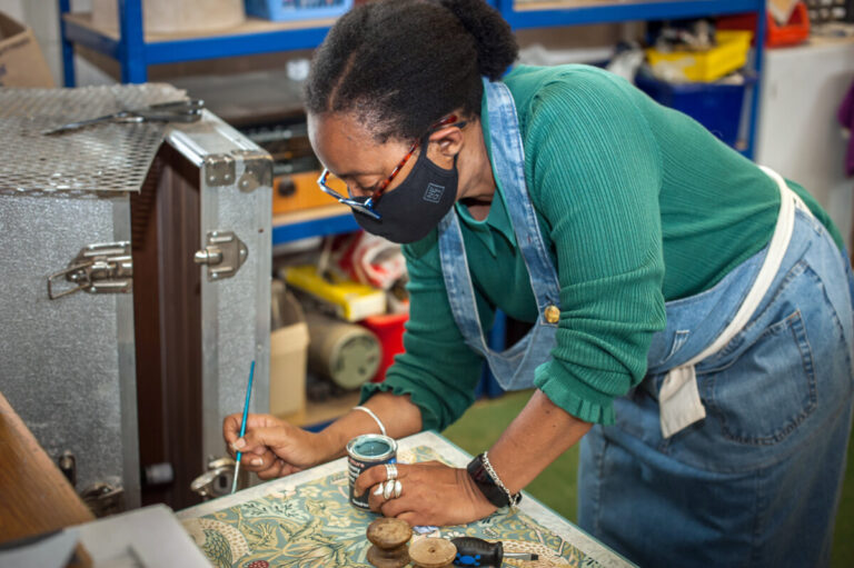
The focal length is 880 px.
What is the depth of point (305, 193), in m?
2.330
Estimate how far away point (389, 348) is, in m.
2.631
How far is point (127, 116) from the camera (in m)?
1.360
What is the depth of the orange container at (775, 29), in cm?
323.4
